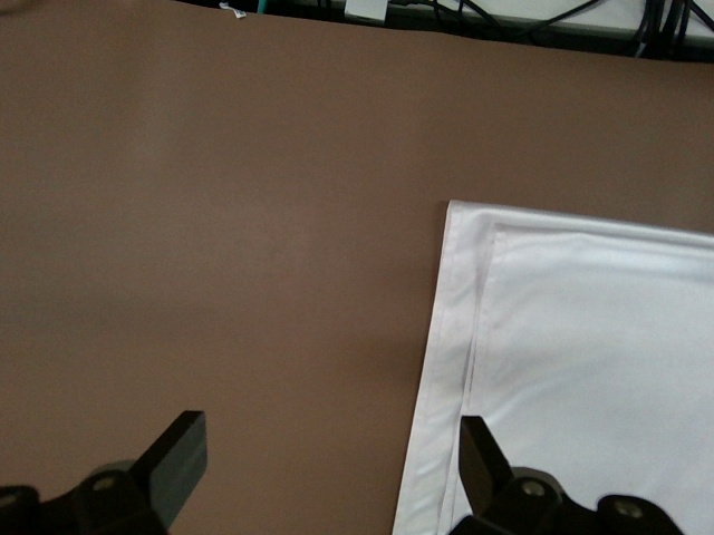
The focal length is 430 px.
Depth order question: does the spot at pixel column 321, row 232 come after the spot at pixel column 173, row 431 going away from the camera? Yes.
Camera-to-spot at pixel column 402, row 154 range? 402 millimetres.
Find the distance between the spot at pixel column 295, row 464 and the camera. 401 millimetres.
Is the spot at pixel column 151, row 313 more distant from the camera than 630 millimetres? No.
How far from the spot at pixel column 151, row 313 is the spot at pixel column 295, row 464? 195 millimetres.
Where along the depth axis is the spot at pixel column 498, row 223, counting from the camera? 397 millimetres.
